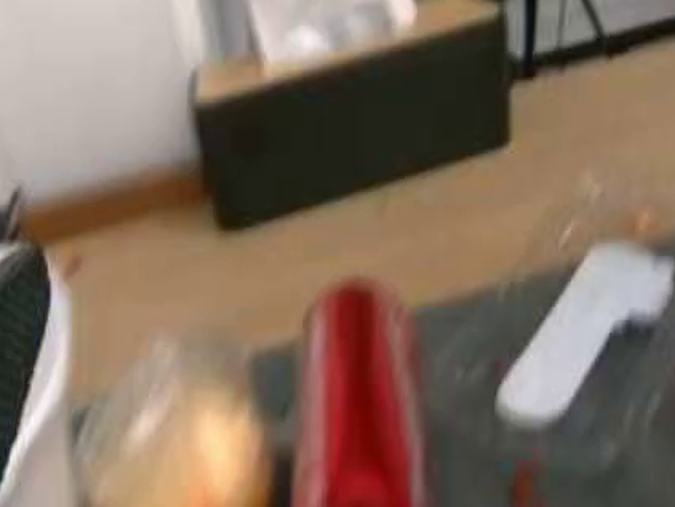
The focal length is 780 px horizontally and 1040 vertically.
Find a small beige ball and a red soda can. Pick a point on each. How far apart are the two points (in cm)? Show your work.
Small beige ball: pixel (175, 469), depth ≈ 30.3 cm
Red soda can: pixel (360, 455), depth ≈ 26.6 cm
Gap in the image plane ≈ 7.1 cm
Depth gap = 30.3 − 26.6 = 3.7 cm
Distance = √(gap in the image plane² + depth gap²) = √(7.1² + 3.7²) = 8.0 cm
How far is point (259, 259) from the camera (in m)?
0.52
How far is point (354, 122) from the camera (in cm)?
54.1
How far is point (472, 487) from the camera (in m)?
0.32
